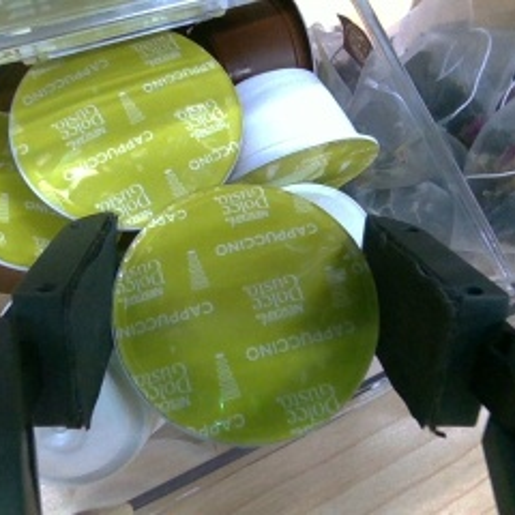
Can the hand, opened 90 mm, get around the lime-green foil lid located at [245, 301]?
Yes
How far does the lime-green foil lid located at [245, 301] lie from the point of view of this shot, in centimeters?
8.0
